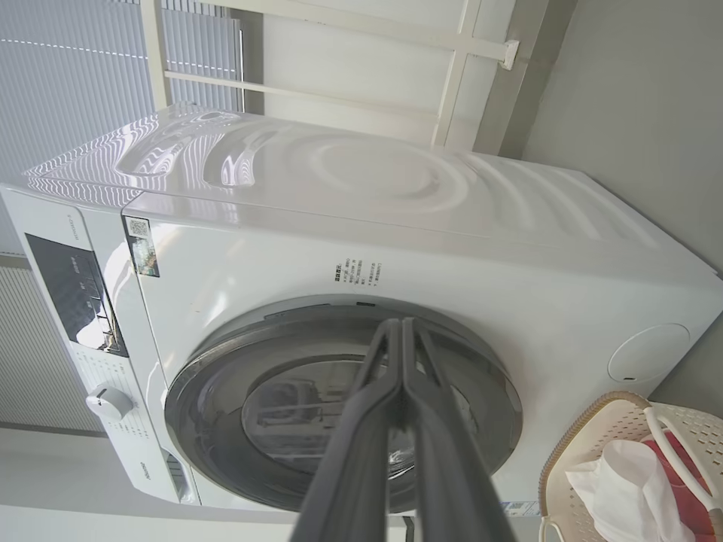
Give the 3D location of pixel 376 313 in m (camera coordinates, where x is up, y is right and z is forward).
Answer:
(-0.046, 0.016, 0.394)

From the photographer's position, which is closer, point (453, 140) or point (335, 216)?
point (335, 216)

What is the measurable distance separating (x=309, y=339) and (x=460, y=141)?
114.1 centimetres

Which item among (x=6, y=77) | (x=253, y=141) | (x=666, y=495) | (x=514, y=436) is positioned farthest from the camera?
(x=6, y=77)

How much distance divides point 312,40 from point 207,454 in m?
1.127

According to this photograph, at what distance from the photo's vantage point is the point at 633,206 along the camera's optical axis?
0.628 m

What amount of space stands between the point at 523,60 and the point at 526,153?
0.243 meters

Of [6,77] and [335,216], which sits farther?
[6,77]

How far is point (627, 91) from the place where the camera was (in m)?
0.686

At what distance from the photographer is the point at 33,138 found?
1318 millimetres

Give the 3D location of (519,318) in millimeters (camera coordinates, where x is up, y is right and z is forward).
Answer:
(-56, 184, 416)

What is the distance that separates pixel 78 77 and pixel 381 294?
138.0 centimetres

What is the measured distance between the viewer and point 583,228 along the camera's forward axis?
497 mm

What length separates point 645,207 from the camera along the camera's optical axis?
600 mm

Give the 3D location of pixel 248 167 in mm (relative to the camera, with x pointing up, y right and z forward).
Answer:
(140, -153, 528)

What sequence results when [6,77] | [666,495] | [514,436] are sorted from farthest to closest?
[6,77] > [514,436] > [666,495]

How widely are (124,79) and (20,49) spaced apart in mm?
305

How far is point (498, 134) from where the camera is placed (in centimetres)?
112.5

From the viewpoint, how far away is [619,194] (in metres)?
0.668

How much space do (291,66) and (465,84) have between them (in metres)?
0.549

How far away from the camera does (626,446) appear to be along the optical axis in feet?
1.366

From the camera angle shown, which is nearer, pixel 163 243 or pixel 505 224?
pixel 163 243

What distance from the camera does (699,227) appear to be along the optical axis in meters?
0.492
